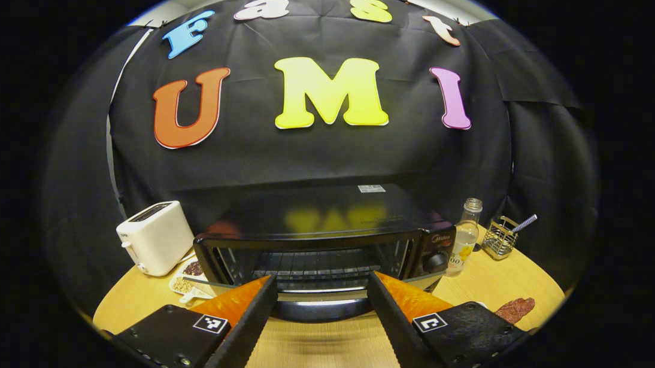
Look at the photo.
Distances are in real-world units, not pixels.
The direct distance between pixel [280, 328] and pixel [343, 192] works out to 28.4cm.
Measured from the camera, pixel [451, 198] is 61.2cm away.
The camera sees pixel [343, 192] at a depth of 32.6cm.
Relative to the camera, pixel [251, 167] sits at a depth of 51.1cm.
